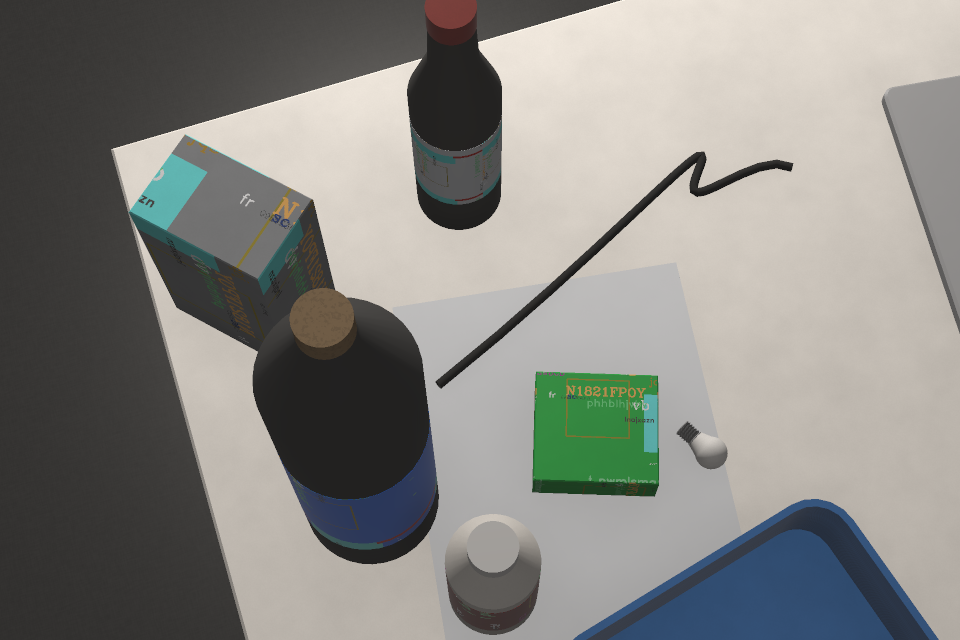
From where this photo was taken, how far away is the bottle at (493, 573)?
84.8 centimeters.
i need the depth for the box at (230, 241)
89.0 centimeters.
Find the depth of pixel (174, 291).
100.1 centimeters.
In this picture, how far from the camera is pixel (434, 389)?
101.1 centimeters.
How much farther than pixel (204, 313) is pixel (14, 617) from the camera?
87.0 centimeters.
